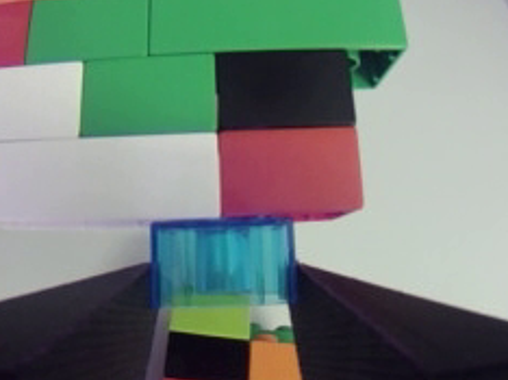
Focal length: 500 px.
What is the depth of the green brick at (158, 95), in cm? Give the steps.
Actual span ≈ 3.0 cm
Opposite edges: (84, 98), (214, 93)
Span in pixels = √((214 - 84)² + (98 - 93)²) = 130 px
Depth = focal length × actual span / span in pixels = 500 × 3.0 / 130 = 11.5 cm
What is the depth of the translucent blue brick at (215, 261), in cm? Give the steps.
Actual span ≈ 3.0 cm
Opposite edges: (153, 261), (294, 261)
Span in pixels = 294 - 153 = 141 px
Depth = focal length × actual span / span in pixels = 500 × 3.0 / 141 = 10.6 cm
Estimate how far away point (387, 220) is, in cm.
32.4
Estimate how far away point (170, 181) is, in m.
0.106
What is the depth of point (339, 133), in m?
0.108
